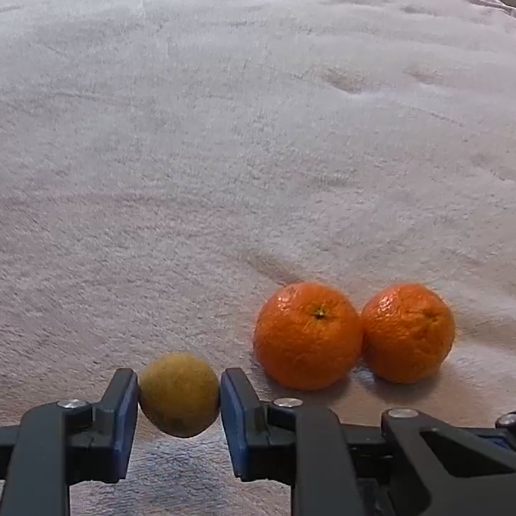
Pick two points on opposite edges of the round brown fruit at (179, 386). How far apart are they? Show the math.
True size ≈ 2.6 cm
Edge pixels: (179, 352), (179, 437)
Size in pixels = 437 - 352 = 85 px
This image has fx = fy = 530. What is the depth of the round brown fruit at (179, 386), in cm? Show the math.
Distance = focal length × true size / size in pixels = 530 × 2.6 / 85 = 16.2 cm
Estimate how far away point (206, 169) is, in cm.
31.6
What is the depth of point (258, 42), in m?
0.453
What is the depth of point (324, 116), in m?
0.372
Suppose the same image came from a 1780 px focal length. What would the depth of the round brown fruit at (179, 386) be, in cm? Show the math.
Distance = focal length × true size / size in pixels = 1780 × 2.6 / 85 = 54.4 cm
